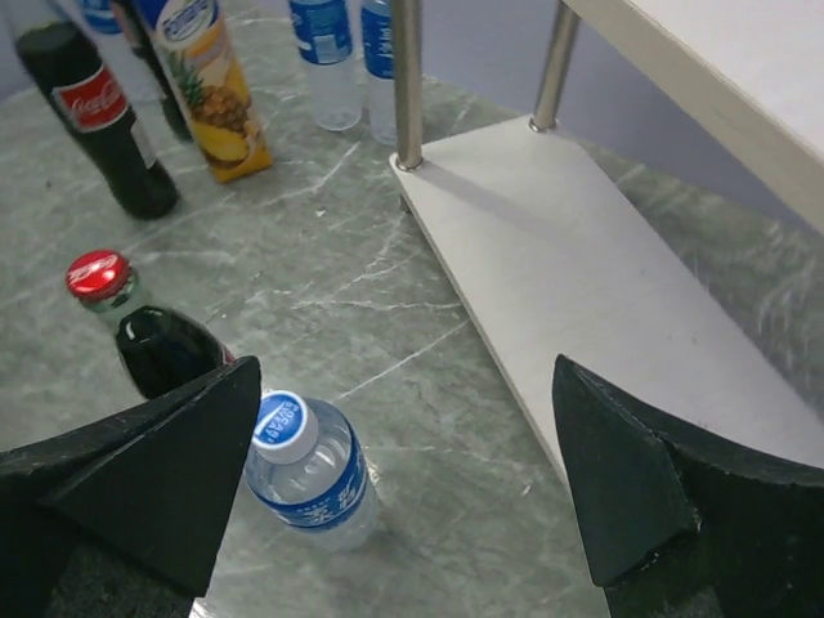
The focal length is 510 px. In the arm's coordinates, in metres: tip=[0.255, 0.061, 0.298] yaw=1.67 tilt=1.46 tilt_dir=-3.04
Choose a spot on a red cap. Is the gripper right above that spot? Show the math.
Red cap: pixel (98, 273)
Going straight down, the gripper lands at: (432, 537)
Error right in the picture ≈ -0.147 m
Error up in the picture ≈ 0.073 m
Picture right, in the arm's axes = (cos(yaw), sin(yaw)) = (cos(1.67), sin(1.67)) = (-0.099, 0.995)
Picture up, in the arm's axes = (-sin(yaw), cos(yaw)) = (-0.995, -0.099)
Move = error right × picture right + error up × picture up = -0.147 × (-0.099, 0.995) + 0.073 × (-0.995, -0.099) = (-0.058, -0.153) m
New position = tip + move = (0.255, 0.061) + (-0.058, -0.153) = (0.197, -0.092) m
Distance to move = √((-0.058)² + (-0.153)²) = 0.164 m
Lined up (within 0.02 m)? 0.164 ≥ 0.02, so no
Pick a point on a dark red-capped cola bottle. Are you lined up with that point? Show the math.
Dark red-capped cola bottle: pixel (168, 350)
Going straight down, the gripper lands at: (432, 537)
Error right in the picture ≈ -0.140 m
Error up in the picture ≈ 0.065 m
Picture right, in the arm's axes = (cos(yaw), sin(yaw)) = (cos(1.67), sin(1.67)) = (-0.099, 0.995)
Picture up, in the arm's axes = (-sin(yaw), cos(yaw)) = (-0.995, -0.099)
Move = error right × picture right + error up × picture up = -0.140 × (-0.099, 0.995) + 0.065 × (-0.995, -0.099) = (-0.051, -0.146) m
New position = tip + move = (0.255, 0.061) + (-0.051, -0.146) = (0.204, -0.085) m
Distance to move = √((-0.051)² + (-0.146)²) = 0.155 m
Lined up (within 0.02 m)? 0.155 ≥ 0.02, so no
